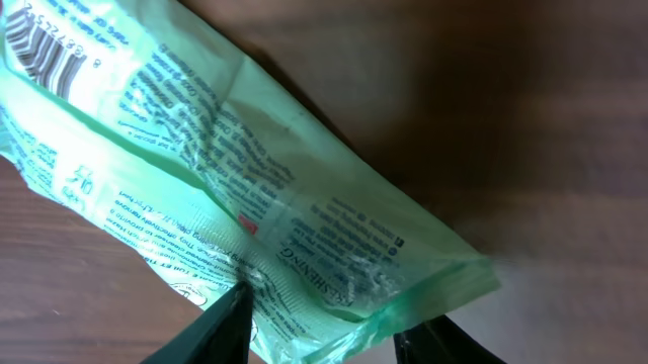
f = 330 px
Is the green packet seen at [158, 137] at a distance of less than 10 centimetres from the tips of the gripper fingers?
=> Yes
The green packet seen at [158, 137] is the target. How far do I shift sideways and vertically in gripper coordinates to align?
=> Left by 4.3 centimetres / up by 4.5 centimetres
